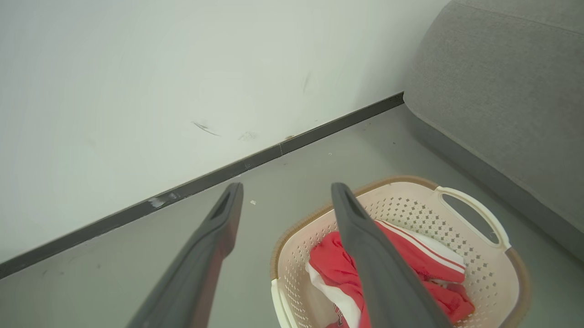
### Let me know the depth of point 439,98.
0.413 meters

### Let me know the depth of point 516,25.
0.281 meters

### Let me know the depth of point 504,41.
0.295 meters

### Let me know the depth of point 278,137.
0.577 meters

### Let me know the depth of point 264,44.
0.412 meters

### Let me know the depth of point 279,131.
0.568 meters

